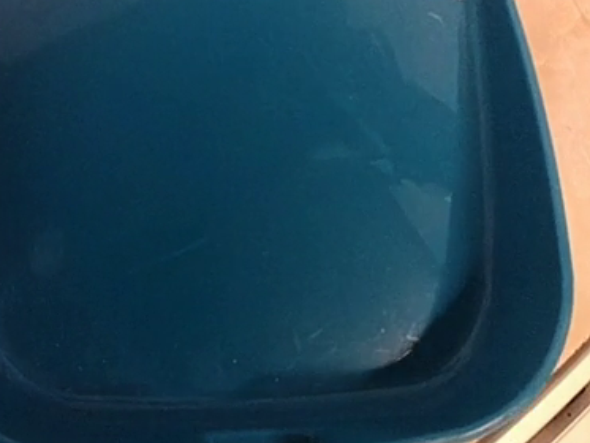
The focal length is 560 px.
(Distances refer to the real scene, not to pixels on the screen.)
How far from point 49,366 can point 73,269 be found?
1.8 centimetres

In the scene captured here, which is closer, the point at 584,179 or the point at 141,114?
the point at 141,114

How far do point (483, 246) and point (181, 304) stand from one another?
62mm

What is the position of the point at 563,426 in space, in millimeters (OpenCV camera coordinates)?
(94, 71, 171)

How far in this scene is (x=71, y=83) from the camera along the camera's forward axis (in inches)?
3.90

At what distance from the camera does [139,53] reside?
4.07 inches

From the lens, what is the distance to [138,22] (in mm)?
104

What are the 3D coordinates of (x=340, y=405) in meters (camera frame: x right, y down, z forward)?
(0.009, 0.033, 0.097)

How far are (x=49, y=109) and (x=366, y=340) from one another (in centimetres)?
7.5

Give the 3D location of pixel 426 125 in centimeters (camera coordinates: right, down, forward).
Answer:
(2.8, -2.0, 11.4)

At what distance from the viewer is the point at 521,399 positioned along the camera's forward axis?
0.292 ft

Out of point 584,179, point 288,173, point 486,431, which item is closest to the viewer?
point 486,431

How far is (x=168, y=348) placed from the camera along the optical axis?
0.317 ft

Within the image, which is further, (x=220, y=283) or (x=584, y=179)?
(x=584, y=179)

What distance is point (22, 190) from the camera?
9.4 cm

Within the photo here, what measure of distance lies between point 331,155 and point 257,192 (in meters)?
0.017

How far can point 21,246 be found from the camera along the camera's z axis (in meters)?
0.093

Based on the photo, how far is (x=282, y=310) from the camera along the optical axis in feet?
0.337

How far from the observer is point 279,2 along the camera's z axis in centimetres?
11.2

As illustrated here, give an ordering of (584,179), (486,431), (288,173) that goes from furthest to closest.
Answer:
(584,179)
(288,173)
(486,431)

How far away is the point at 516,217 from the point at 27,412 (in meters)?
0.097

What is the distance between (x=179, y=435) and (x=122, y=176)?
1.88 inches
